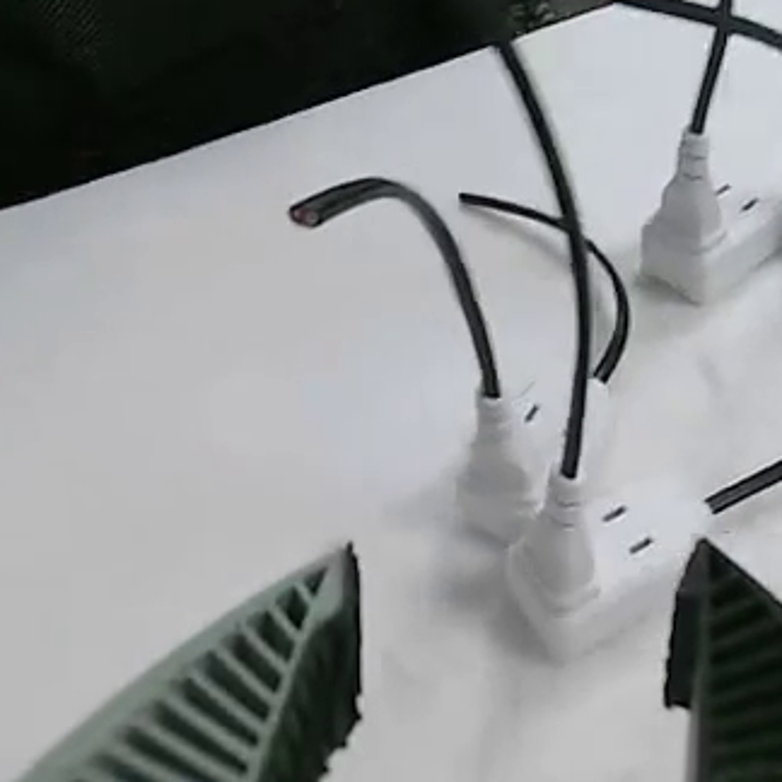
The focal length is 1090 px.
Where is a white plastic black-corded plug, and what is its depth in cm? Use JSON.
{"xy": [705, 235], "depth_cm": 31.0}
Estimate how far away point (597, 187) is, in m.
0.341
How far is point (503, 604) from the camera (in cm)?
26.7
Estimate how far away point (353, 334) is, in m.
0.319
